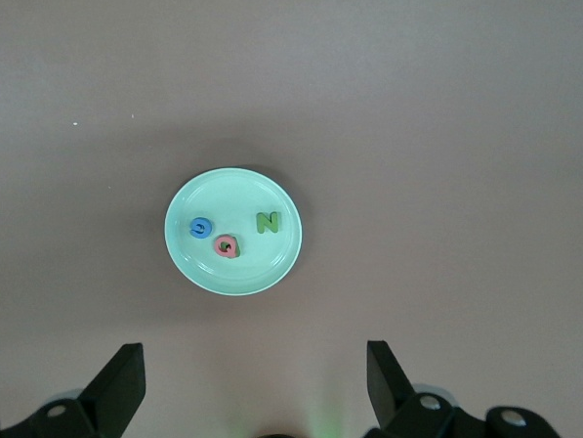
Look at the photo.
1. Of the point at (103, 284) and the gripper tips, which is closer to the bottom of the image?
the gripper tips
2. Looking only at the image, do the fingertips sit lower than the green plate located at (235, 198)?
yes
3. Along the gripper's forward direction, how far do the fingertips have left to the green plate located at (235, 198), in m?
around 0.396 meters
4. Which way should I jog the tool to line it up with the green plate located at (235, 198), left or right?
left
